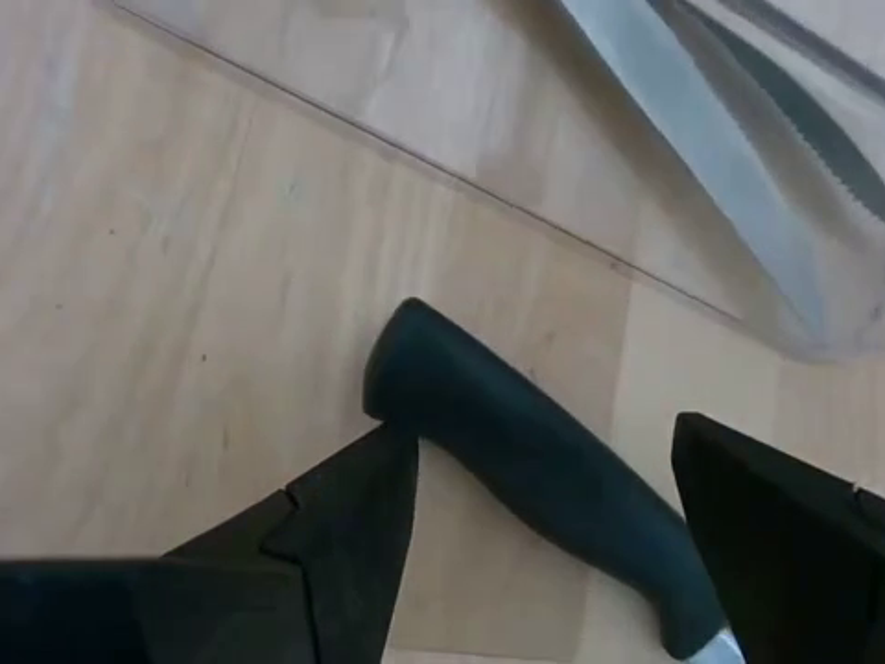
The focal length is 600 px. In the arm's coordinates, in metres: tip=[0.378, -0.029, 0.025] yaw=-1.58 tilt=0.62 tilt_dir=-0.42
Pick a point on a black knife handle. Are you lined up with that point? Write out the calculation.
Black knife handle: pixel (443, 388)
Spot straight below the gripper: (507, 438)
Offset right in the picture ≈ -0.014 m
Offset up in the picture ≈ 0.011 m
Picture right, in the arm's axes = (cos(yaw), sin(yaw)) = (cos(-1.58), sin(-1.58)) = (-0.009, -1.000)
Picture up, in the arm's axes = (-sin(yaw), cos(yaw)) = (1.000, -0.009)
Move = offset right × picture right + offset up × picture up = -0.014 × (-0.009, -1.000) + 0.011 × (1.000, -0.009) = (0.011, 0.014) m
New position = tip + move = (0.378, -0.029) + (0.011, 0.014) = (0.389, -0.015) m
Length of the move = √(0.011² + 0.014²) = 0.018 m
Lined up (within 0.02 m)? 0.018 < 0.02, so yes
